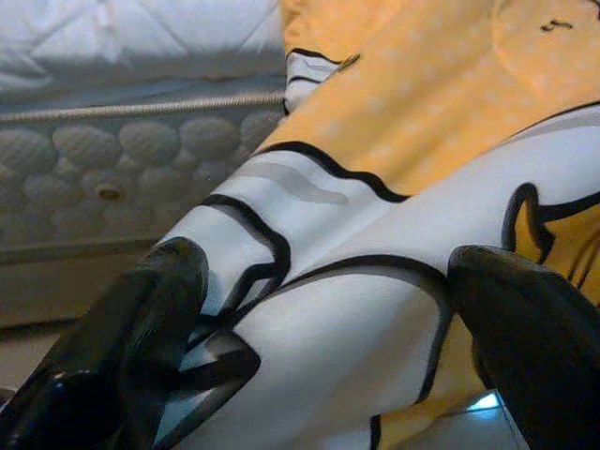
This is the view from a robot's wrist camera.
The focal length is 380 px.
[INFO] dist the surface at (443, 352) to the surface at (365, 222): 4.6 centimeters
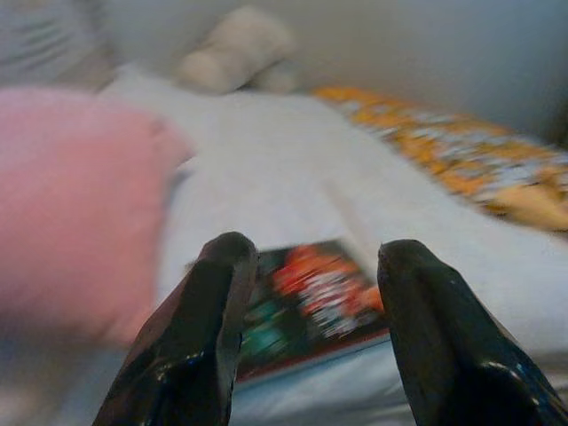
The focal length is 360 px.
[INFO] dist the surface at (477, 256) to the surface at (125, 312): 51.3 centimeters
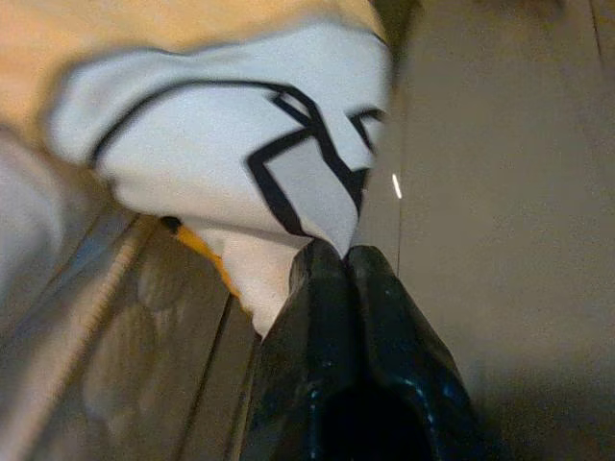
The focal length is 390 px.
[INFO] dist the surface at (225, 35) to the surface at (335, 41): 4.4 centimeters
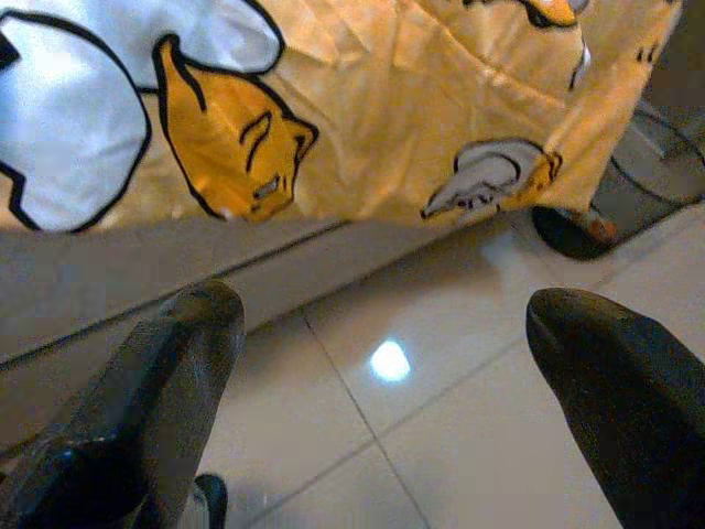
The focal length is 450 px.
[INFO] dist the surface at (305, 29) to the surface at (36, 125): 18.4 centimeters
